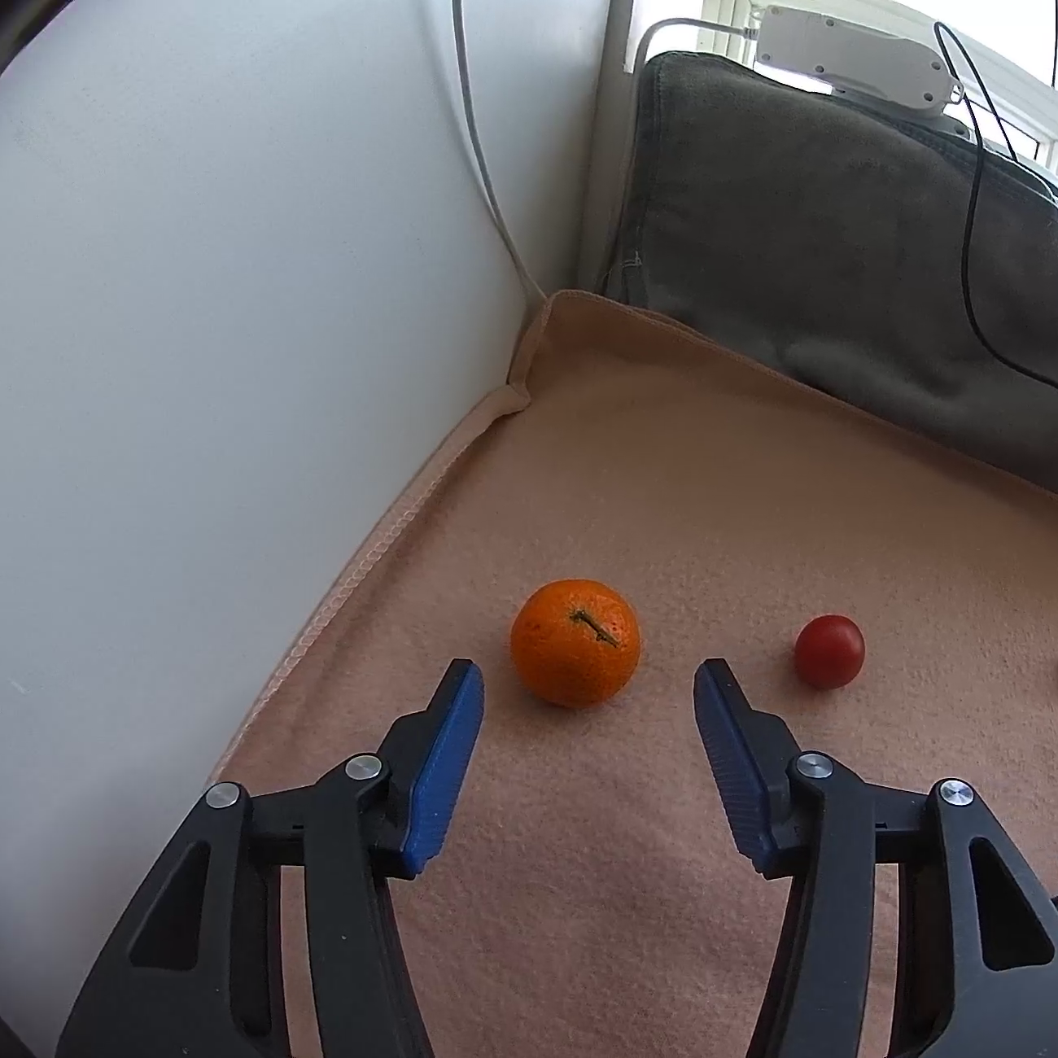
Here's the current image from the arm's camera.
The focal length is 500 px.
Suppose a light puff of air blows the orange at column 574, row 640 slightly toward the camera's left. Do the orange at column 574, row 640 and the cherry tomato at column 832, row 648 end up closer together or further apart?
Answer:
further apart
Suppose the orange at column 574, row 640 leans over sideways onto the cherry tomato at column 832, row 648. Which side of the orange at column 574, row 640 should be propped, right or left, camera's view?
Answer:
right
